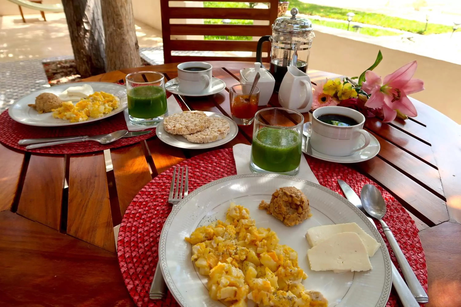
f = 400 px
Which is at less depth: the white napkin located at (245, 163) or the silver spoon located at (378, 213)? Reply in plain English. The silver spoon is the nearer one.
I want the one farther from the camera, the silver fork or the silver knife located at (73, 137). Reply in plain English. The silver knife is further away.
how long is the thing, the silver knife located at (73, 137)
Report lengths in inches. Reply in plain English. I'd put the silver knife located at (73, 137) at 8.7 inches.
